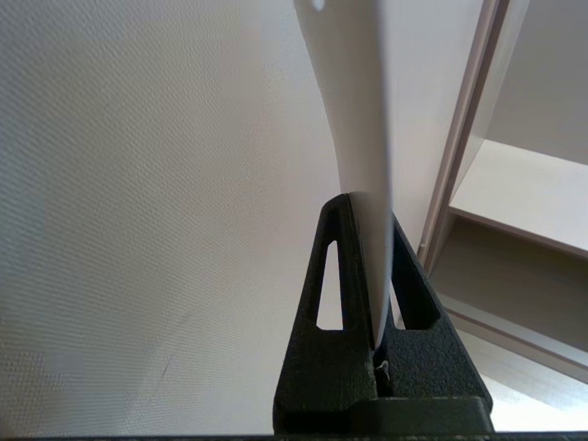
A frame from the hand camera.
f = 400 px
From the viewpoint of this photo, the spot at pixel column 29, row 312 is 12.2 cm away.
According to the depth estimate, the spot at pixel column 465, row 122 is 82.2 cm from the camera.
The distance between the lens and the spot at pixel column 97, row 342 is 14.7 cm.
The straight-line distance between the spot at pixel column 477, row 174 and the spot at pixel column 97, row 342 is 109.3 cm.
